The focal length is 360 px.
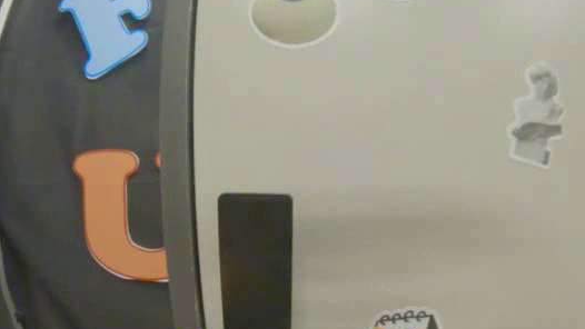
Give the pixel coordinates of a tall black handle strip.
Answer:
(256, 310)

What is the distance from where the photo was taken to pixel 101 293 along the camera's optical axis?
61.7 cm

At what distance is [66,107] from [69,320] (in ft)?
1.81

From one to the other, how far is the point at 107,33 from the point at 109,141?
0.31 meters

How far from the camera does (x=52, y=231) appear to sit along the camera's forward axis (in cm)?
63.0

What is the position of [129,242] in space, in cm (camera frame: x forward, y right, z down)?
(63.0, -31.6, 17.0)

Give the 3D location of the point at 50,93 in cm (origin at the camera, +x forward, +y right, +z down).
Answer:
(67.2, -54.9, -20.3)

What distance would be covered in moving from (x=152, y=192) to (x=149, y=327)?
0.32 metres

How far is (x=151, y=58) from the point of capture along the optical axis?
70.6cm

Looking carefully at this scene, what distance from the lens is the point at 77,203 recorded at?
0.64 m

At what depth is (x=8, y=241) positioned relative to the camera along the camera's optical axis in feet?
2.04

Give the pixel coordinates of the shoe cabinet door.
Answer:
[444,216]

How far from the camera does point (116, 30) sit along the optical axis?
71.2 centimetres

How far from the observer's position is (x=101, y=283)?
620 millimetres

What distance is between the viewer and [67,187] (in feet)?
2.12

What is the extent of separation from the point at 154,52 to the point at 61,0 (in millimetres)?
383
